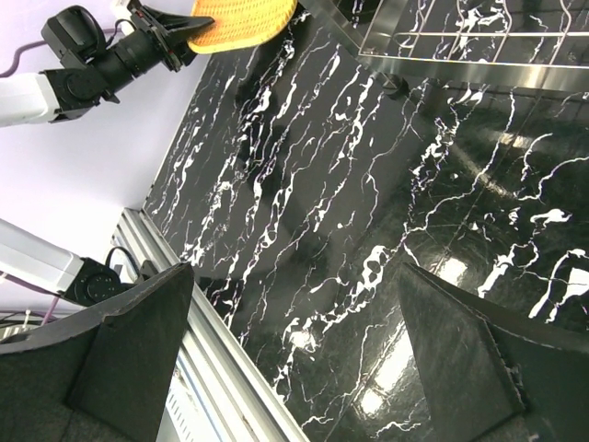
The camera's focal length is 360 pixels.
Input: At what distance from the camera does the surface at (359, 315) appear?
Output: 34.9 centimetres.
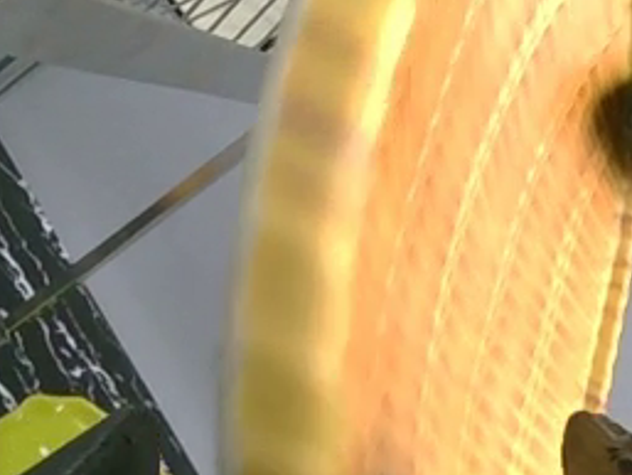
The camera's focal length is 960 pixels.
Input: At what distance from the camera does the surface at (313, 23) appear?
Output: 8.9 centimetres.
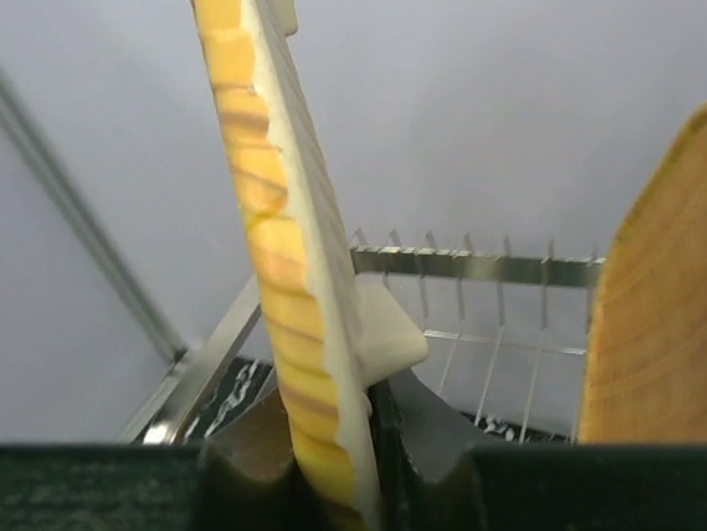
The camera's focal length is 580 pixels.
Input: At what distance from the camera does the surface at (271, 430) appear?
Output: 8.4 centimetres.
